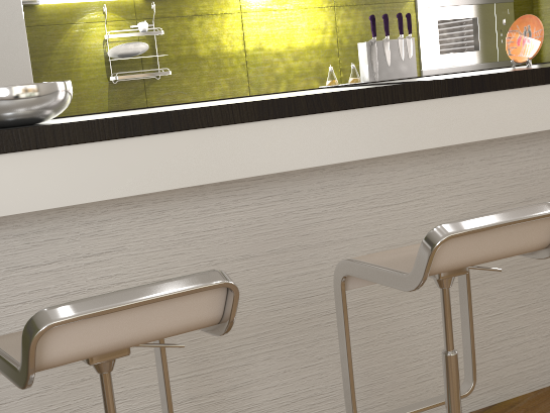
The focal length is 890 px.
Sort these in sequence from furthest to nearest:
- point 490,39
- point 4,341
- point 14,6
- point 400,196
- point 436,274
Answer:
point 490,39 > point 14,6 > point 400,196 > point 436,274 > point 4,341

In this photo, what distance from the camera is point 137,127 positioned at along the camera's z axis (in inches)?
86.4

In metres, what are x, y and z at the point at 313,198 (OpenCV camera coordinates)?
(0.11, -0.02, 2.68)

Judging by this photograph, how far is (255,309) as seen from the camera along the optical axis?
103 inches

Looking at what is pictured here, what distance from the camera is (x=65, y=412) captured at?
2385mm

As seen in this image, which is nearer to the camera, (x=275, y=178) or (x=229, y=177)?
(x=229, y=177)

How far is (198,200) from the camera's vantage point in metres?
2.51

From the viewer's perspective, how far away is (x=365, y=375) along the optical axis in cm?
282

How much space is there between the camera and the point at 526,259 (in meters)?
3.09

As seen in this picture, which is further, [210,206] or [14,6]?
[14,6]

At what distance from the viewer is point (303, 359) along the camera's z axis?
2709 millimetres

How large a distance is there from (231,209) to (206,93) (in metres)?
1.76

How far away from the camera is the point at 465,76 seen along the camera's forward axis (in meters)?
2.86

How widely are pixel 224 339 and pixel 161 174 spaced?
1.95ft

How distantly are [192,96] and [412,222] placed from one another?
5.49ft

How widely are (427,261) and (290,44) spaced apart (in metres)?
2.71

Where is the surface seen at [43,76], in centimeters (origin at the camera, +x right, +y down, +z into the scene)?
(-99, -56, 387)

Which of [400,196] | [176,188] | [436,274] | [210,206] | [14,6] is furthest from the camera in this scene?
[14,6]

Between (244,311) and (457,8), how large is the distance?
2.83 metres

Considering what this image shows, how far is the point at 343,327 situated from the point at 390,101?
2.25 feet

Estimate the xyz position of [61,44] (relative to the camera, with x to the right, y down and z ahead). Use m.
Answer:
(-0.93, -0.70, 3.90)

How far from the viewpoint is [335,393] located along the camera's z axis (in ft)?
9.09

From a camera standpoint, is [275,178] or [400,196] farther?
[400,196]
